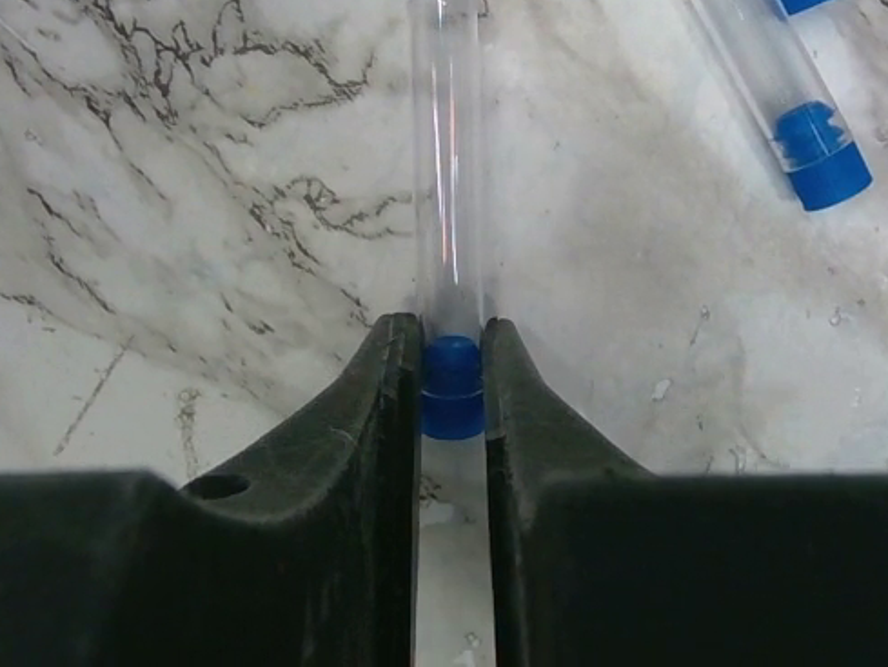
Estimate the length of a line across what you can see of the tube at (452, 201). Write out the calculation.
Real span ≈ 1.3 cm
Opposite edges: (415, 203), (482, 201)
Span in the image = √((482 - 415)² + (203 - 201)²) = 67 px
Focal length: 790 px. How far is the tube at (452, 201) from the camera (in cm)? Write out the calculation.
Distance = focal length × real span / span in the image = 790 × 1.3 / 67 = 15.3 cm
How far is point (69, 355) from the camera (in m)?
0.162
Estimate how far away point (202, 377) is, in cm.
16.0
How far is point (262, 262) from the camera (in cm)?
15.6
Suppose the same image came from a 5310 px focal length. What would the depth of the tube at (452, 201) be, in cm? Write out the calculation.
Distance = focal length × real span / span in the image = 5310 × 1.3 / 67 = 103.0 cm
